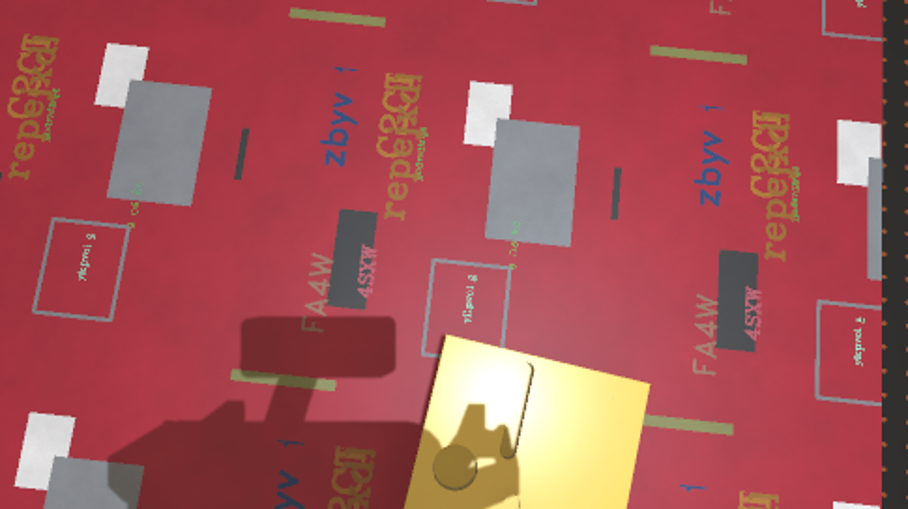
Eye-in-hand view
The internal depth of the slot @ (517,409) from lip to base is 1 centimetre.
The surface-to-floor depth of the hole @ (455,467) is 1 centimetre.
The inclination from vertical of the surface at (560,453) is 90°.
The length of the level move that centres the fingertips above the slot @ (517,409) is 5 centimetres.
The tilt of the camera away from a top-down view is 13°.
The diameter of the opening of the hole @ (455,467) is 3 centimetres.
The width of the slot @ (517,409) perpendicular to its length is 1 centimetre.
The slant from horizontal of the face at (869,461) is 0°.
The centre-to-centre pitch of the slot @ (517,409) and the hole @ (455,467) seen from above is 5 centimetres.
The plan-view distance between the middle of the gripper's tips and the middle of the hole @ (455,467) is 3 centimetres.
